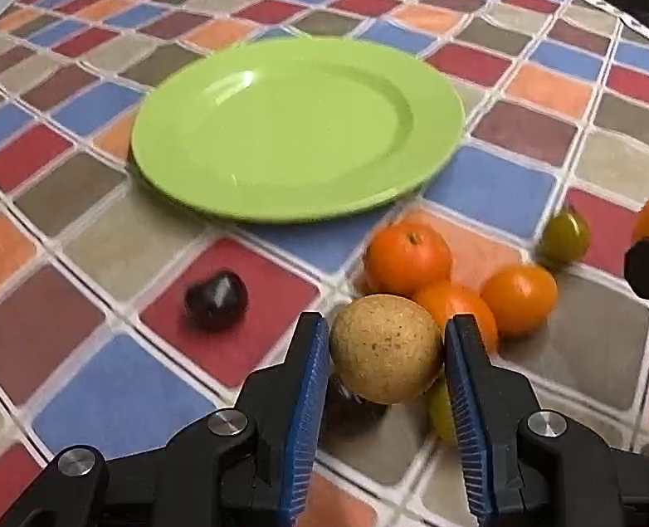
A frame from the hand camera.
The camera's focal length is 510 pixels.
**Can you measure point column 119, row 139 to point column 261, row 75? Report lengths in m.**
About 0.119 m.

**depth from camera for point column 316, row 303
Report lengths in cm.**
About 23.9 cm.

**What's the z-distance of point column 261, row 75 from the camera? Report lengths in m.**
About 0.374 m.

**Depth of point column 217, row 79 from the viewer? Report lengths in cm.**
About 36.2 cm.

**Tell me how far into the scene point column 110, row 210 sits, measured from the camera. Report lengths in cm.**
About 28.9 cm.

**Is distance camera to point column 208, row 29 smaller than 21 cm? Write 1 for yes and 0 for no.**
0

